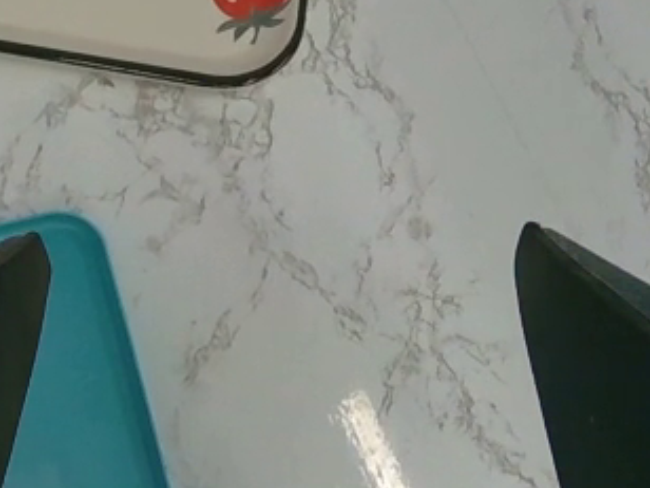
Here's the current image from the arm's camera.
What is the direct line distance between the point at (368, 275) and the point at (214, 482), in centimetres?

12.0 centimetres

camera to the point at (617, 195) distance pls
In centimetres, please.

46.1 centimetres

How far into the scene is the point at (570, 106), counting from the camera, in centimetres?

47.0 centimetres

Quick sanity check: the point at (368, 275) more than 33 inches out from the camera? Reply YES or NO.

NO

